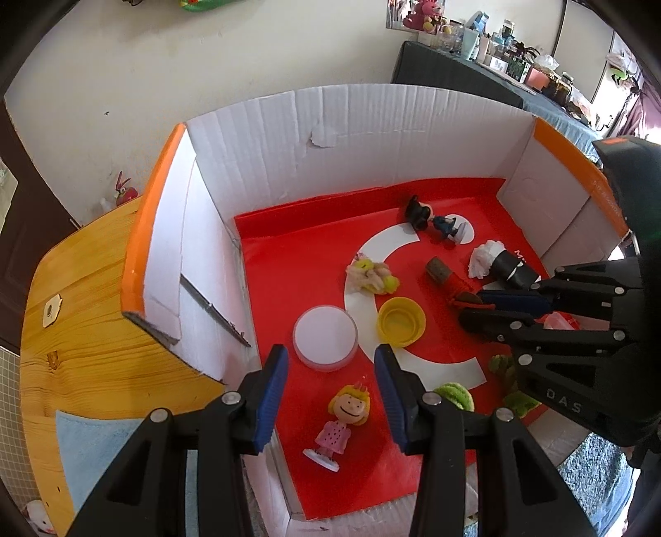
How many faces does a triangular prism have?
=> A triangular prism has five faces.
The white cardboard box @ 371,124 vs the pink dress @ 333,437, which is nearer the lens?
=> the pink dress
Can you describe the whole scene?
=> An open white box with orange edges sits partly on a wooden table, and its red bottom has small dolls, round plastic pieces and green items on it. Black robot arms reach in from the bottom and the right. Behind the box are a pale wall and a cloth-covered table crowded with bottles and other things.
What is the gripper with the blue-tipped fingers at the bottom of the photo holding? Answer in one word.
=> Nothing
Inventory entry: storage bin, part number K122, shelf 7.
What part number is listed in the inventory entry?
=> The part number listed is K122.
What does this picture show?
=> It shows black robot grippers around an open white cardboard box with a red-lined bottom, holding small dolls, a yellow lid or cup and other little items.
